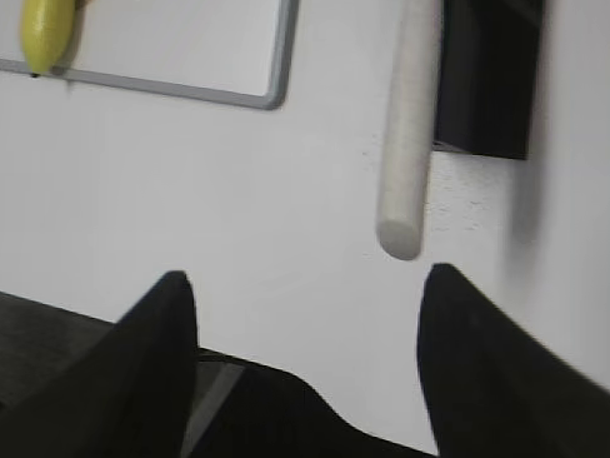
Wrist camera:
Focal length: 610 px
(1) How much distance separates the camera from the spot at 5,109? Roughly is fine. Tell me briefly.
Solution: The distance between the lens and the spot at 5,109 is 51 cm.
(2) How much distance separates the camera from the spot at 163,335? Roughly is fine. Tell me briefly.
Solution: The distance between the lens and the spot at 163,335 is 10 cm.
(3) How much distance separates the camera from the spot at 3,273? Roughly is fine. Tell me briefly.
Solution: The distance between the lens and the spot at 3,273 is 52 cm.
